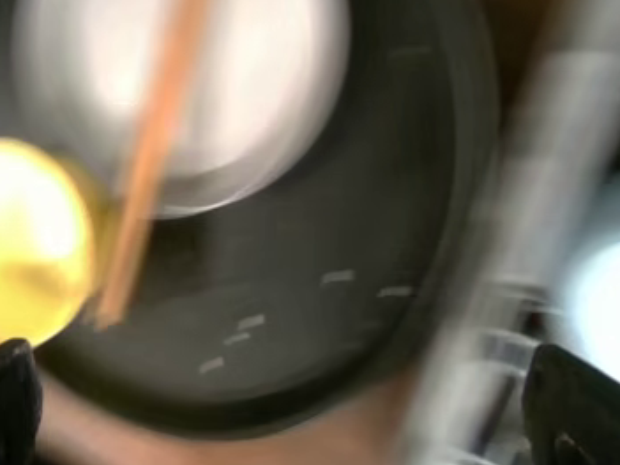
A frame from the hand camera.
(1) In the approach direction, what's the distance between the fingertips and the yellow bowl @ x=0, y=218? A rough figure will do.
Solution: Approximately 24 centimeters
(2) Looking at the image, is the yellow bowl @ x=0, y=218 situated on the gripper's left or right?
Solution: Left
